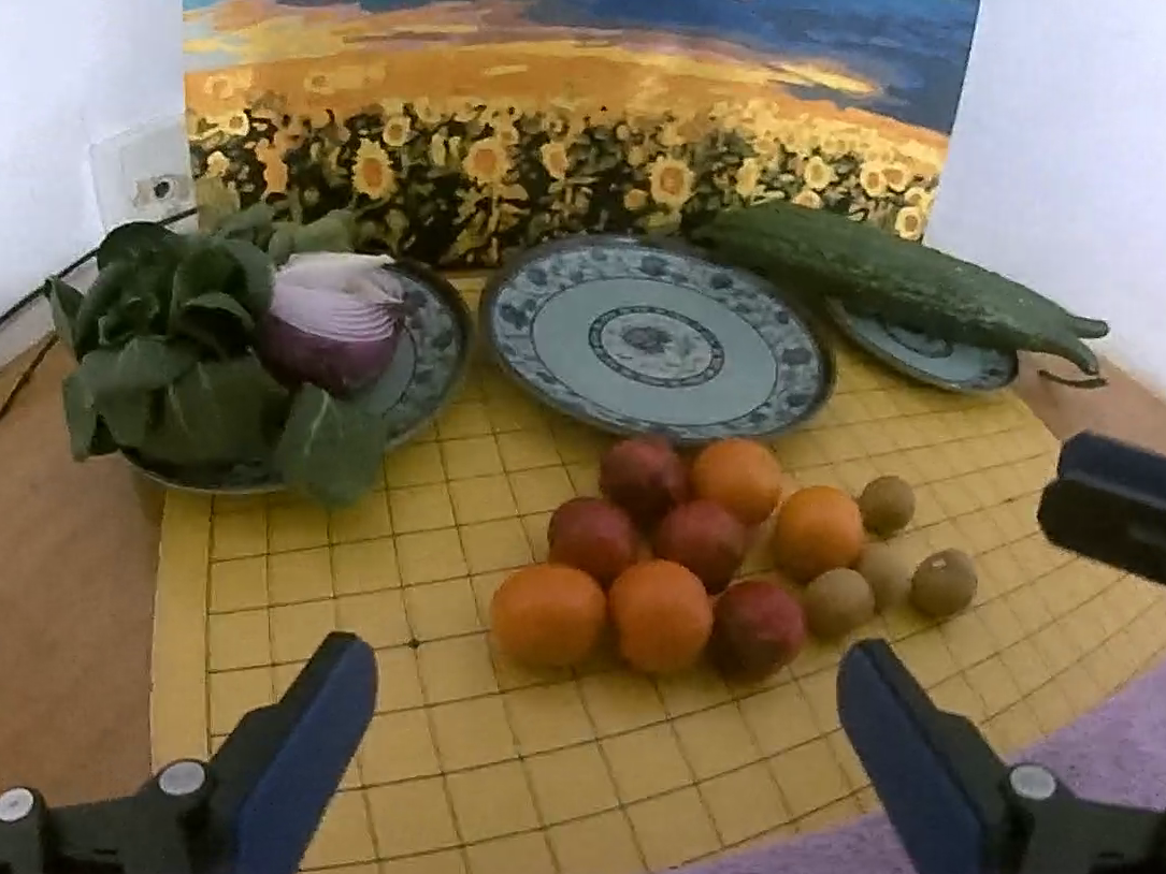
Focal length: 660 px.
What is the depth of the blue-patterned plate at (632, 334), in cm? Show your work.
Real size ≈ 17.3 cm
Opposite edges: (482, 310), (832, 373)
Size in the image = √((832 - 482)² + (373 - 310)²) = 356 px
Depth = focal length · real size / size in the image = 660 · 17.3 / 356 = 32.1 cm
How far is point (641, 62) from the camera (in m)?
0.32
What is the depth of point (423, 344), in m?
0.30
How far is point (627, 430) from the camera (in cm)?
25.5
